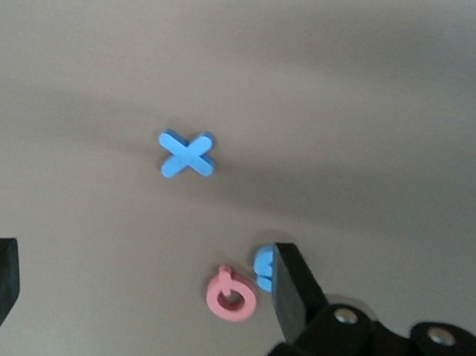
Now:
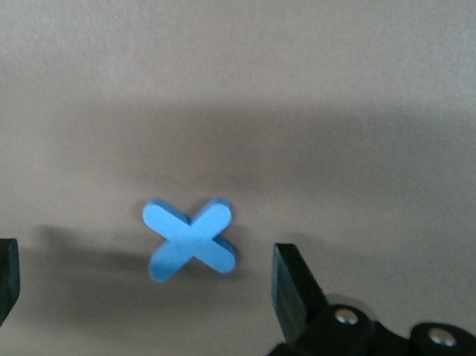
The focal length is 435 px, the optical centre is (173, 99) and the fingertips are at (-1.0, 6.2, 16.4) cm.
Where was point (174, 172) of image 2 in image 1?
[180, 114]
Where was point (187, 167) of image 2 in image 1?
[187, 111]
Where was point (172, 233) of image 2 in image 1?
[176, 151]
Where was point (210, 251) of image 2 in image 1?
[198, 163]
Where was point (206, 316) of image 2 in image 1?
[194, 198]
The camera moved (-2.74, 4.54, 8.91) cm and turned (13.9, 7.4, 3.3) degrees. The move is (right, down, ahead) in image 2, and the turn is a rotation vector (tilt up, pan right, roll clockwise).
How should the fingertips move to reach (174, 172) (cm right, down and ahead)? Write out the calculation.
In image 1: (180, 114)
Lens distortion: small
With the camera's turn undone = (180, 114) rotated by (-13.9, -7.4, -3.3) degrees = (127, 224)
Shift in y = 224 - 172 = 52 px
Pixels from centre = 224 - 99 = 125 px
Depth = (focal length × move down - pixels from centre × move ahead) / shift = (435 × 4.54 - 125 × 8.91) / 52 = (1974.9 - 1113.75) / 52 = 861.15 / 52 = 16.6 cm
Right of the camera = (x - centre x) × depth / focal length = (174 - 173) × 16.6 / 435 = 0.0 cm
Down from the camera = (y - centre y) × depth / focal length = (172 - 99) × 16.6 / 435 = 2.8 cm
Offset = (right, down, depth) - fingertips = (0.0, 2.8, 16.6) - (-1.0, 6.2, 16.4) = (1.0, -3.4, 0.2) cm
Is that point where the fingertips would close? no
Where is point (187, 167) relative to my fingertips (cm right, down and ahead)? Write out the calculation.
In image 1: (187, 111)
Lens distortion: small
With the camera's turn undone = (187, 111) rotated by (-13.9, -7.4, -3.3) degrees = (134, 221)
Shift in y = 221 - 167 = 54 px
Pixels from centre = 221 - 99 = 122 px
Depth = (focal length × move down - pixels from centre × move ahead) / shift = (435 × 4.54 - 122 × 8.91) / 54 = (1974.9 - 1087.02) / 54 = 887.88 / 54 = 16.4 cm
Right of the camera = (x - centre x) × depth / focal length = (187 - 173) × 16.4 / 435 = 0.5 cm
Down from the camera = (y - centre y) × depth / focal length = (167 - 99) × 16.4 / 435 = 2.6 cm
Offset = (right, down, depth) - fingertips = (0.5, 2.6, 16.4) - (-1.0, 6.2, 16.4) = (1.5, -3.6, 0.0) cm
Is that point where the fingertips would close? no
